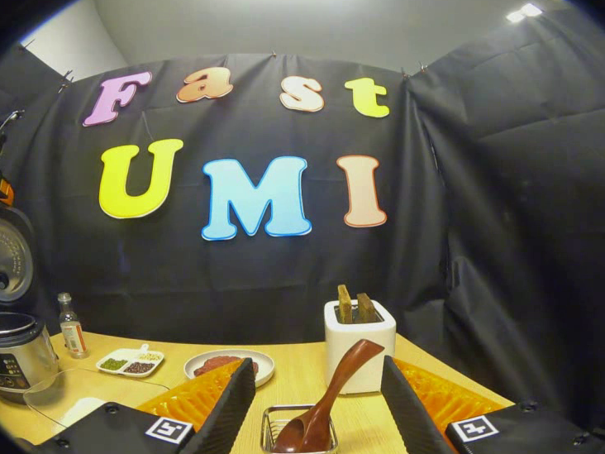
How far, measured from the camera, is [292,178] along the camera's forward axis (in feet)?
2.89

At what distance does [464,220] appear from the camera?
33.95 inches

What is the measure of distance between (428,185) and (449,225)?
7.77 inches

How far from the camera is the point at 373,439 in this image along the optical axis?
248 millimetres

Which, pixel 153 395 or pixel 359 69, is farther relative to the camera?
pixel 359 69

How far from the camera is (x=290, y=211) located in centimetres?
85.7

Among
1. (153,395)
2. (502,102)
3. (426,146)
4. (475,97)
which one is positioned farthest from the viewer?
(426,146)

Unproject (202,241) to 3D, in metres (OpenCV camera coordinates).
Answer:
(-0.312, 0.044, 0.785)

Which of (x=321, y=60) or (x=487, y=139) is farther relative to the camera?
(x=321, y=60)

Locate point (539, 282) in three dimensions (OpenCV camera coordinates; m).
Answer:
(0.738, 0.172, 0.559)

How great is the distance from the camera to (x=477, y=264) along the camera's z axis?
809 mm

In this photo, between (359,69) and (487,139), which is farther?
(359,69)

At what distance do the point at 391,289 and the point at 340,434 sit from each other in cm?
69.1

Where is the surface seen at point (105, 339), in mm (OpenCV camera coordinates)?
(-643, 378, 594)

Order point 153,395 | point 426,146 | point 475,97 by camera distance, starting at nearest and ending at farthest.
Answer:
1. point 153,395
2. point 475,97
3. point 426,146

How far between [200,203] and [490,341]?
43.76 inches

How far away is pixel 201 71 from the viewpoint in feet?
2.96

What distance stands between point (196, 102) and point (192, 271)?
28.06 inches

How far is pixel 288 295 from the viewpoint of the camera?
0.81m

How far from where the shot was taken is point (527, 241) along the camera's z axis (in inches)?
24.20

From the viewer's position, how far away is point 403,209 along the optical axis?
938 millimetres

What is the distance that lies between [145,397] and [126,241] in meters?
0.57

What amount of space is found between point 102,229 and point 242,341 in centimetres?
64.1
